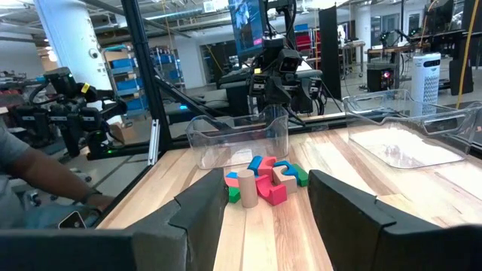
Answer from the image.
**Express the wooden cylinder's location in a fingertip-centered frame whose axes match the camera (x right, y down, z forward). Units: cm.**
-0.8, 5.2, 29.1

